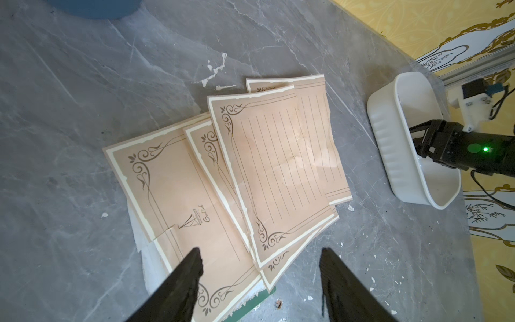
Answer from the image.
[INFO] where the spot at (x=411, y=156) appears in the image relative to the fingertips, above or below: above
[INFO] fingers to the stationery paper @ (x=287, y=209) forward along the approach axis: 4.4 in
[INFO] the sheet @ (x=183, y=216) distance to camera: 7.1 in
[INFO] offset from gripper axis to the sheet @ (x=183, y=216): left 3.0 in; down 1.8 in
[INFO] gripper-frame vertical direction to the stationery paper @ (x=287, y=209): down
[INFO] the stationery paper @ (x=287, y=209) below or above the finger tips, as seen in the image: above
